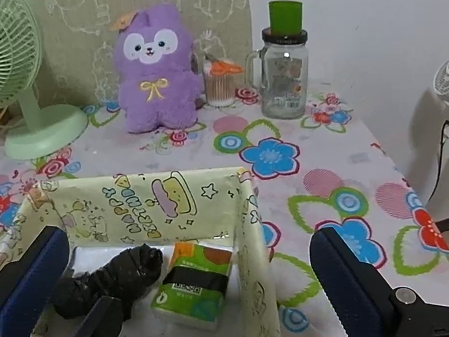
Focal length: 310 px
With respect to the picture, does the pale yellow cartoon-print fabric box near (164,208) head down or up to reach the purple plush? -> up
The pale yellow cartoon-print fabric box near (164,208) doesn't move, so does the purple plush have to travel farther from the camera or closer to the camera to get to it? -> closer
Would the robot find the purple plush too wide for its fingers, which open to 2.3 inches? Reply YES or NO. -> YES
